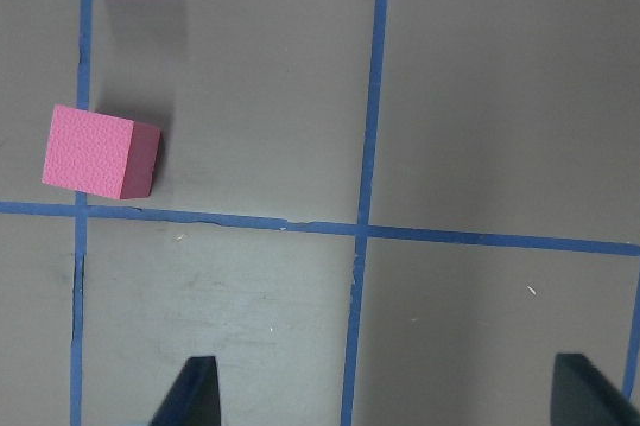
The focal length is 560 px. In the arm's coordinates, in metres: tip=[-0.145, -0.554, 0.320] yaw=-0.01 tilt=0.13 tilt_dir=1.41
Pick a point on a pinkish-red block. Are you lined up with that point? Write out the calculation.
Pinkish-red block: pixel (101, 156)
Where the gripper would land: (360, 249)
Offset right in the picture ≈ -0.190 m
Offset up in the picture ≈ 0.078 m
Picture right, in the arm's axes = (cos(yaw), sin(yaw)) = (cos(-0.01), sin(-0.01)) = (1.000, -0.010)
Picture up, in the arm's axes = (-sin(yaw), cos(yaw)) = (0.010, 1.000)
Move = offset right × picture right + offset up × picture up = -0.190 × (1.000, -0.010) + 0.078 × (0.010, 1.000) = (-0.189, 0.080) m
Goal = tip + move = (-0.145, -0.554) + (-0.189, 0.080) = (-0.334, -0.474) m
Distance to move = √((-0.189)² + 0.080²) = 0.205 m
Lined up (within 0.02 m)? 0.205 ≥ 0.02, so no
